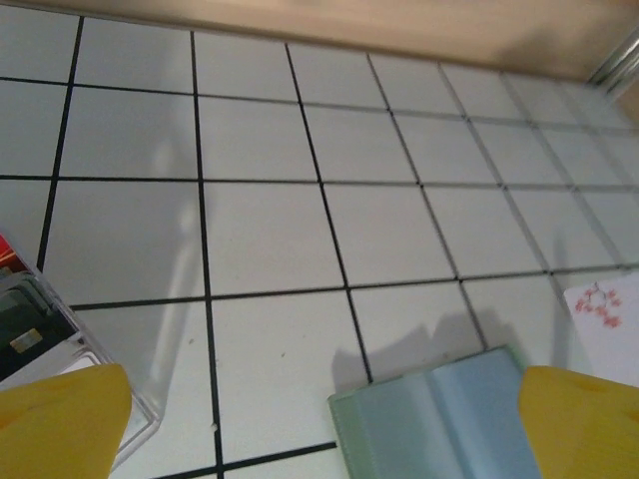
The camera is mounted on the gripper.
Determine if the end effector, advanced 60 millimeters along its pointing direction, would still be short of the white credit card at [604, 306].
Yes.
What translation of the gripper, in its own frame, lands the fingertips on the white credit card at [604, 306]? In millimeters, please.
You'd move 143 millimeters right, 45 millimeters down and 94 millimeters forward.
